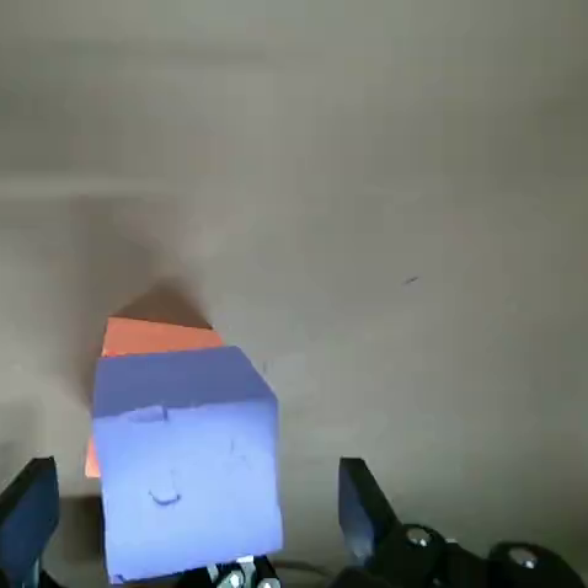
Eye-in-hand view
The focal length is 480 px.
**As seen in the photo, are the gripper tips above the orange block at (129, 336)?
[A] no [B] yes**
[A]

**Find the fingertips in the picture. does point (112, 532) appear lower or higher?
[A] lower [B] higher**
[A]

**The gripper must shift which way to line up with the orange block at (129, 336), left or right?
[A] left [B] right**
[A]

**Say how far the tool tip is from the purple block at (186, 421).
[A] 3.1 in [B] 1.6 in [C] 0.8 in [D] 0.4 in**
[C]

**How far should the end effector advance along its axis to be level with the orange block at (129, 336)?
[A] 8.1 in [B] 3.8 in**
[B]

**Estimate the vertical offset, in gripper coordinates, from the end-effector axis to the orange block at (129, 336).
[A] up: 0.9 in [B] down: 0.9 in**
[A]

